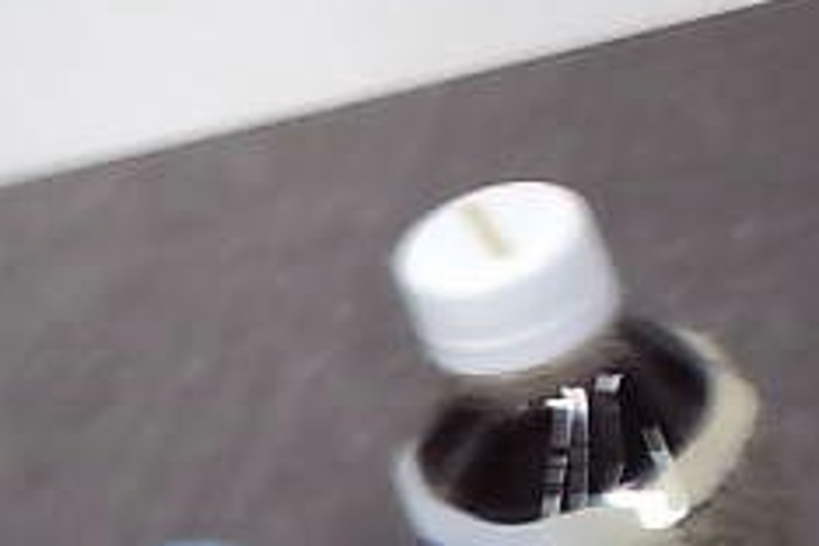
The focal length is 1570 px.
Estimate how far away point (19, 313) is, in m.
0.756
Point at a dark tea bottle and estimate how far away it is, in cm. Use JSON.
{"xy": [593, 484], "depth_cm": 24.1}
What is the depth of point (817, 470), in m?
0.471
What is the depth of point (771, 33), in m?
0.706
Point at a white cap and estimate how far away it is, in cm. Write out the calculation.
Pixel: (505, 274)
Opposite edges: (410, 317), (601, 240)
Apparent span = √((601 - 410)² + (317 - 240)²) = 206 px
True span ≈ 3.2 cm
Distance = focal length · true span / apparent span = 1570 · 3.2 / 206 = 24.4 cm
